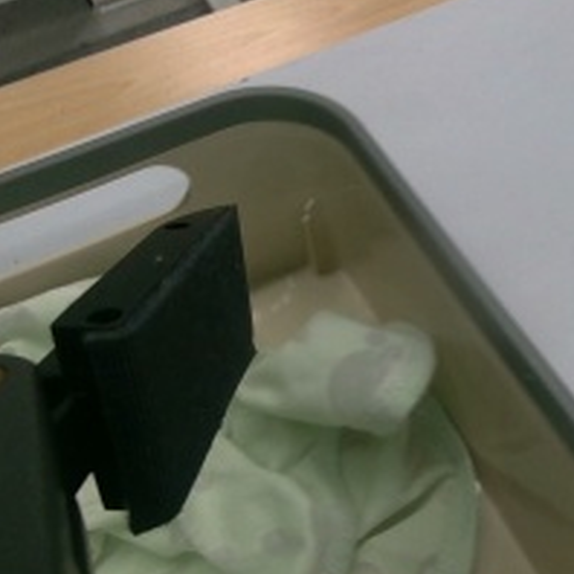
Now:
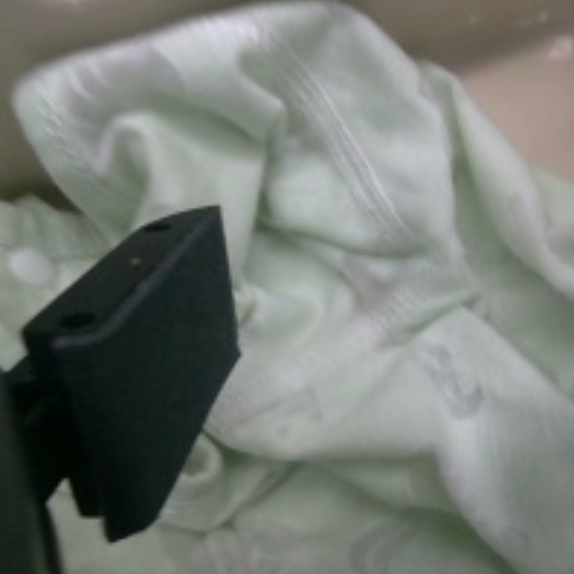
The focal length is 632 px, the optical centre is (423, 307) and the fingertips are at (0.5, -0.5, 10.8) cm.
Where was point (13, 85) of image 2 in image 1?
out of view
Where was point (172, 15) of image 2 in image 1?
[38, 290]
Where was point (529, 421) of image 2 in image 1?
[237, 484]
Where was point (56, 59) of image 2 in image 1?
out of view
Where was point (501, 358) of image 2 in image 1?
[224, 450]
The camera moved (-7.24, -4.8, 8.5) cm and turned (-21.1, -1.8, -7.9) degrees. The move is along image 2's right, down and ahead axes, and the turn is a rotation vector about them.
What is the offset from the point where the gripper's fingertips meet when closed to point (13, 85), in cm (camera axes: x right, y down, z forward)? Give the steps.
Same point in image 1: out of view, so can't triangulate
Depth by eye ≈ 11.6 cm
Right of the camera = (x - centre x) * depth / focal length = (13 - 423) * 11.6 / 632 = -7.5 cm
Down from the camera = (y - centre y) * depth / focal length = (85 - 307) * 11.6 / 632 = -4.1 cm
From the fingertips = (right, down, depth) - fingertips = (-7.5, -4.1, 11.6) - (0.5, -0.5, 10.8) = (-8.0, -3.6, 0.8) cm
Between the fingers? no
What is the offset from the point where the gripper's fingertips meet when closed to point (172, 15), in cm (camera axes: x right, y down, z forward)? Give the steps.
Same point in image 1: (38, 290)
Lens distortion: small
With the camera's turn undone = (38, 290) rotated by (21.1, 1.8, 7.9) degrees = (52, -12)
Disparity in x = 52 - 172 = -120 px
Pixels from centre = 52 - 423 = -371 px
Depth = (focal length * move right - pixels from centre * move ahead) / disparity = (632 * (-7.24) - (-371) * 8.5) / (-120) = (-4575.68 - (-3153.5)) / (-120) = -1422.18 / (-120) = 11.9 cm
Right of the camera = (x - centre x) * depth / focal length = (172 - 423) * 11.9 / 632 = -4.7 cm
Down from the camera = (y - centre y) * depth / focal length = (15 - 307) * 11.9 / 632 = -5.5 cm
From the fingertips = (right, down, depth) - fingertips = (-4.7, -5.5, 11.9) - (0.5, -0.5, 10.8) = (-5.2, -5.0, 1.1) cm
Between the fingers? no
